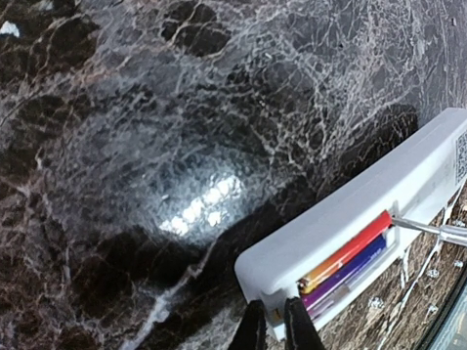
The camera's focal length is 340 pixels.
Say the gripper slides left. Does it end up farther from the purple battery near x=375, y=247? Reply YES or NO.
YES
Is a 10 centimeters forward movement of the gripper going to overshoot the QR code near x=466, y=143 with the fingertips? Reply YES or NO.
YES
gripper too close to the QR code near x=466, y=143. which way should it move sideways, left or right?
left
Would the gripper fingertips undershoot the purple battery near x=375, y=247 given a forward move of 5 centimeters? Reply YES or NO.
NO
